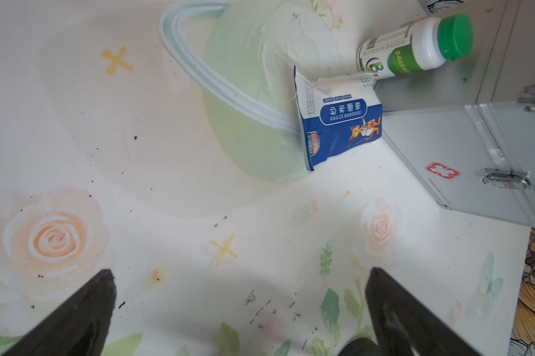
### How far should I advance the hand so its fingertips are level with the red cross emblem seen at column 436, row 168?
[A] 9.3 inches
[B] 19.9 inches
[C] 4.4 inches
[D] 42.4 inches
[A]

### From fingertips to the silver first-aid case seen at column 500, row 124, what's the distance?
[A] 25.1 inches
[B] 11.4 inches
[B]

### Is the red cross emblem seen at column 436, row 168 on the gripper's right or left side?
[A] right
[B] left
[A]

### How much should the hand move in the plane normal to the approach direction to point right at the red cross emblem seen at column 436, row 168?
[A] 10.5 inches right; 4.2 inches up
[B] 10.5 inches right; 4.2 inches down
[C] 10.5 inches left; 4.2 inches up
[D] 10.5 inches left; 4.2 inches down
[B]

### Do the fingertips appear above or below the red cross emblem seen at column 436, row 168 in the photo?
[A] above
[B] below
[B]

